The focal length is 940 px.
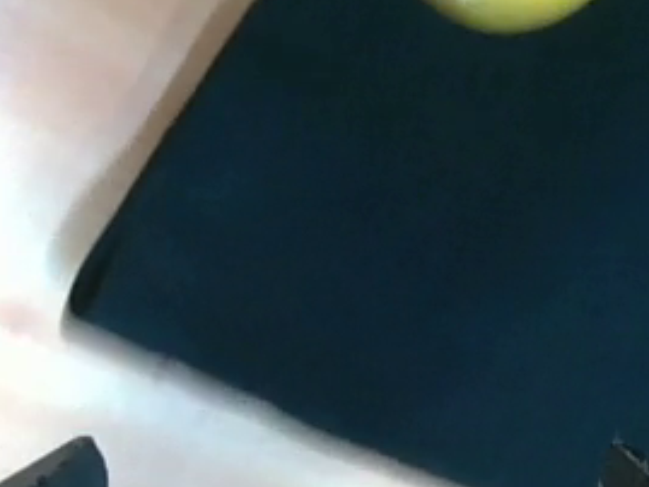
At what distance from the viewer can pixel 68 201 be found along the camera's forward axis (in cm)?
21.4

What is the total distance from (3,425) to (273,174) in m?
0.095

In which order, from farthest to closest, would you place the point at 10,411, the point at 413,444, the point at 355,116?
the point at 413,444 → the point at 10,411 → the point at 355,116

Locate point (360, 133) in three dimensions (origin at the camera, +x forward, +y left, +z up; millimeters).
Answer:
(218, -8, 25)

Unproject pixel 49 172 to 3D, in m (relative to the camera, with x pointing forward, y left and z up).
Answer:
(0.210, 0.060, 0.015)

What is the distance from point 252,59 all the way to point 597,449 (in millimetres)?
160

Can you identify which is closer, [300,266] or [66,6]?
[66,6]

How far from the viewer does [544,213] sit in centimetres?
23.8

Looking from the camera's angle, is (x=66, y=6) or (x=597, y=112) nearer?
(x=66, y=6)

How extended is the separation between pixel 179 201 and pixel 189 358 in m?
0.044

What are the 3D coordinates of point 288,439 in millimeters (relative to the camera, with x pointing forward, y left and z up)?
(257, 10, -55)

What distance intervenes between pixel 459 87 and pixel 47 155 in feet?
0.304

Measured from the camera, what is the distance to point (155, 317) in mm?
231

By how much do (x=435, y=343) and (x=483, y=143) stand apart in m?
0.057

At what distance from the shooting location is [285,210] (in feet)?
0.734

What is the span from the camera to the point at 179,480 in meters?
0.257

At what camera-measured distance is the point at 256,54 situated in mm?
206

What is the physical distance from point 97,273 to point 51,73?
0.157 ft

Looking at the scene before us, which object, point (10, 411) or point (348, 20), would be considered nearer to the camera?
point (348, 20)

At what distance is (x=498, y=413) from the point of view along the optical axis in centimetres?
26.6

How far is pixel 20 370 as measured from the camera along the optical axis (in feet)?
0.759

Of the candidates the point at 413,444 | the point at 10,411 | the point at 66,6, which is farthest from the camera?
the point at 413,444

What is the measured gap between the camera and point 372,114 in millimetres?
216
